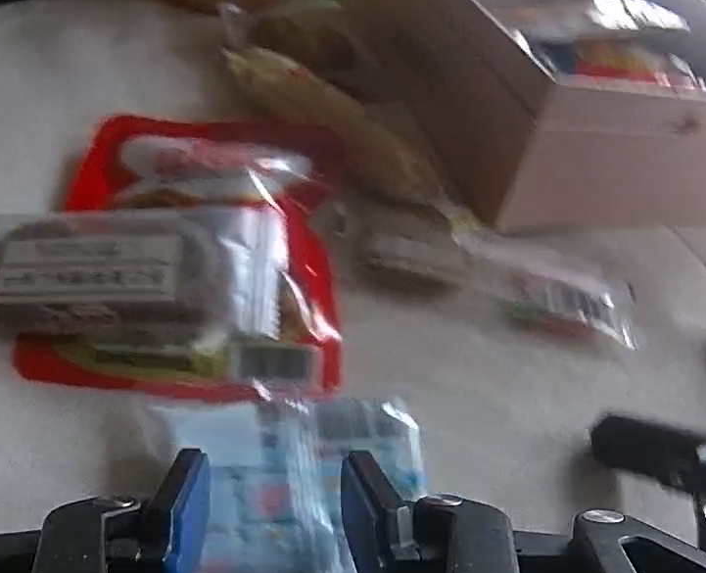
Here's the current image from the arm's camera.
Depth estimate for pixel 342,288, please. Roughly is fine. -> Roughly 0.25 meters from the viewpoint.
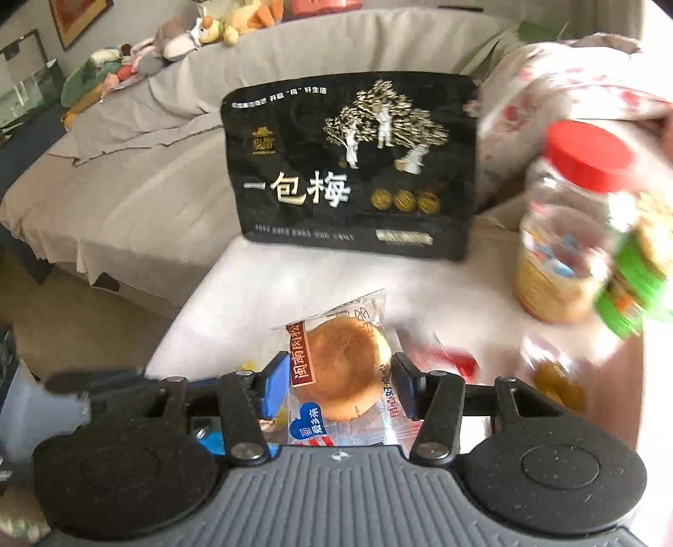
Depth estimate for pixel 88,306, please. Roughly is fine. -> Roughly 1.09 meters from the viewpoint.
